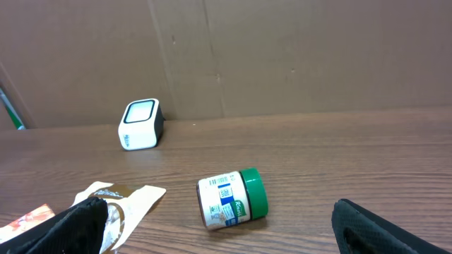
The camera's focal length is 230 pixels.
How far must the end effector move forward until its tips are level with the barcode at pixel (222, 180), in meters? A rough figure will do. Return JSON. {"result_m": 0.17}
